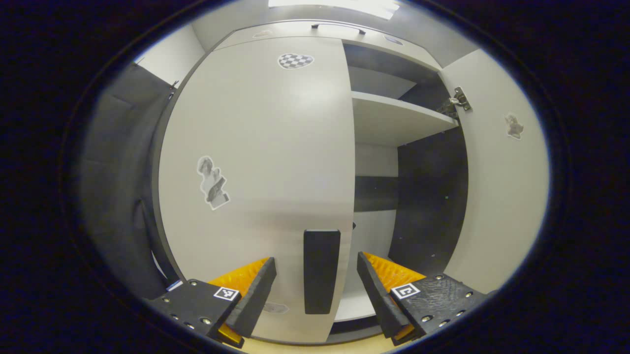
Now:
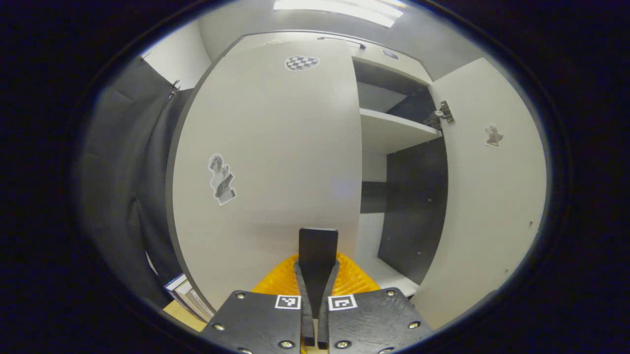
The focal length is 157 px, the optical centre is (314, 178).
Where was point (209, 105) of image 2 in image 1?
[197, 104]
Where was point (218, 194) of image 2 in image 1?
[210, 199]
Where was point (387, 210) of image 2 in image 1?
[399, 208]
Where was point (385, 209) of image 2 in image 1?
[397, 206]
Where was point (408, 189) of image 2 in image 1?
[422, 184]
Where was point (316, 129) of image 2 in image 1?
[313, 121]
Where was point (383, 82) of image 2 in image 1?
[390, 70]
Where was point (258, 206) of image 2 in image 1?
[250, 212]
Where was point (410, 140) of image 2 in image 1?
[423, 130]
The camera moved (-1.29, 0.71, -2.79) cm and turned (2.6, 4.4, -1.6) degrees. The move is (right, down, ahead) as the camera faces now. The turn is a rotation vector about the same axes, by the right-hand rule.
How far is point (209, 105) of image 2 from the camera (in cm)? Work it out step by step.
In image 1: (197, 104)
Lens distortion: too large to triangulate
Depth ≈ 16.1 cm
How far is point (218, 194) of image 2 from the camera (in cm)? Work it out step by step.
In image 1: (210, 199)
Lens distortion: too large to triangulate
Depth ≈ 15.9 cm
